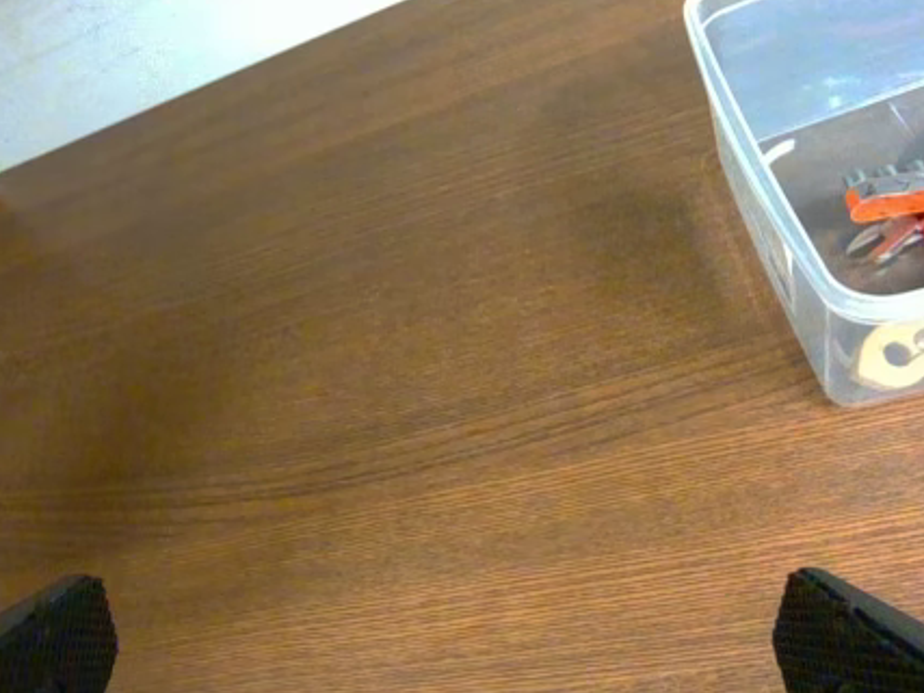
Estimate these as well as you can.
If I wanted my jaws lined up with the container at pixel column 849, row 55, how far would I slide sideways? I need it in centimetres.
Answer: 19.4 centimetres to the right
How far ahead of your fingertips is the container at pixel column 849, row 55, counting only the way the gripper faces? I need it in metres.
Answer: around 0.300 metres
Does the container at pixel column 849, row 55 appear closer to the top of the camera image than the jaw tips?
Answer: yes
